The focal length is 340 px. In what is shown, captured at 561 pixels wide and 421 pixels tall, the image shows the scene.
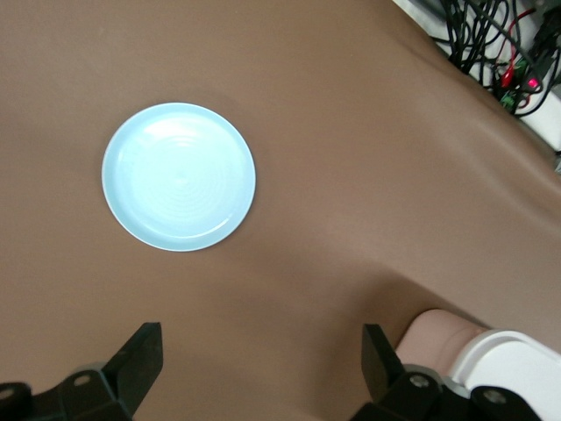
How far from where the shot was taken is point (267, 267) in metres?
0.481

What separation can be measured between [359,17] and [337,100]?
118mm

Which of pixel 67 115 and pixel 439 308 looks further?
pixel 439 308

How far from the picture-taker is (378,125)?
0.489 m

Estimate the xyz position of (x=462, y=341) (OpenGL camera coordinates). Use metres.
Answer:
(0.220, -0.157, -0.414)

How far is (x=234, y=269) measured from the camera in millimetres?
472

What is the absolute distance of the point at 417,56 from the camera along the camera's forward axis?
0.490 metres

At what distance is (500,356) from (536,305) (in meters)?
0.273

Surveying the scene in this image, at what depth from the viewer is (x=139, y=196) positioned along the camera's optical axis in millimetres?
432

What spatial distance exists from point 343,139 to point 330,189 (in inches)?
2.81

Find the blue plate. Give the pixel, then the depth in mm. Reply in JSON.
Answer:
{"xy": [180, 175], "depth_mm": 438}

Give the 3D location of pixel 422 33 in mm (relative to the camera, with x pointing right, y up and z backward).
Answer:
(202, 262, -489)

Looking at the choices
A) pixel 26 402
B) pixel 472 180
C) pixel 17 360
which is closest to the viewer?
pixel 26 402

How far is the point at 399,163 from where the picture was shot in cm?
50.3

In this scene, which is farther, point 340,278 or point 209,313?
point 340,278

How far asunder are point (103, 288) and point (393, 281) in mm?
411

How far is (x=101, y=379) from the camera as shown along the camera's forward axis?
0.105 metres

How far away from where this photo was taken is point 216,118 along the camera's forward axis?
43.1 centimetres
